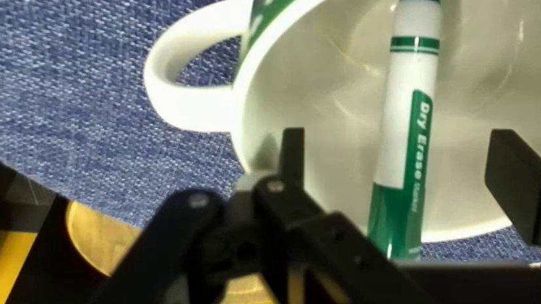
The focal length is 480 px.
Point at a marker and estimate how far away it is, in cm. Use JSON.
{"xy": [397, 199], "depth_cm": 16.6}
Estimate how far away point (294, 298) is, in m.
0.104
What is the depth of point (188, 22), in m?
0.185
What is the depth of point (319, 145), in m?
0.191
